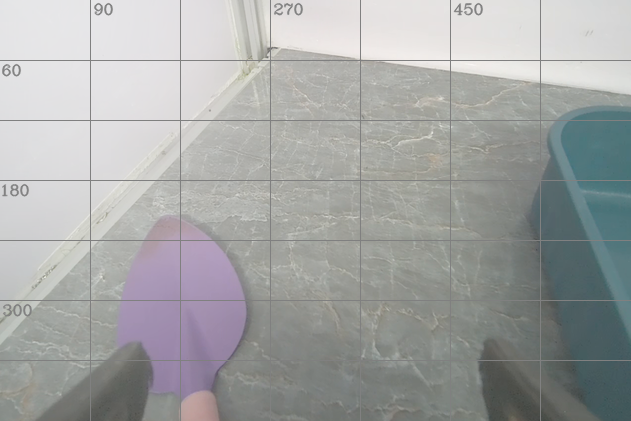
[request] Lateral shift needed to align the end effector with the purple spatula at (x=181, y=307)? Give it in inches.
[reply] 2.9 left
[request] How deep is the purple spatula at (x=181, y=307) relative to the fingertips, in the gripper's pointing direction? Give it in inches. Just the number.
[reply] 3.3
